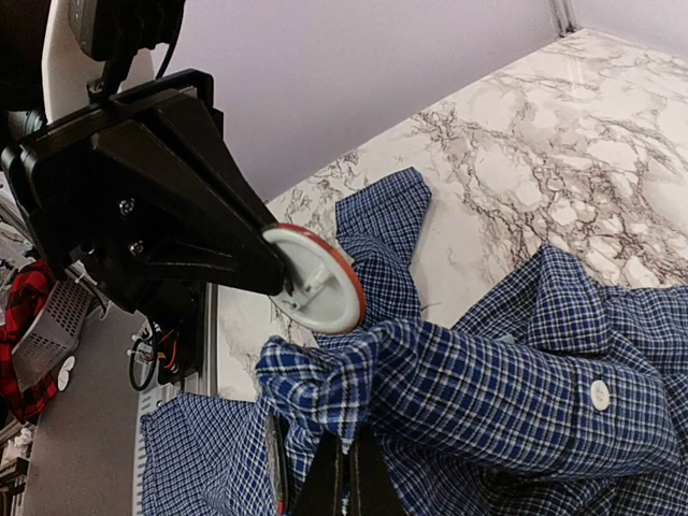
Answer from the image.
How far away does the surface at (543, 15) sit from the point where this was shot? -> 0.507m
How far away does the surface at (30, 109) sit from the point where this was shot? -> 0.132m
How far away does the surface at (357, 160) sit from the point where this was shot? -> 0.488m
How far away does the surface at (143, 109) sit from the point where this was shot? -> 0.116m
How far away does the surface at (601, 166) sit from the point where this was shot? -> 0.278m
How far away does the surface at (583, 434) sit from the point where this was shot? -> 0.107m
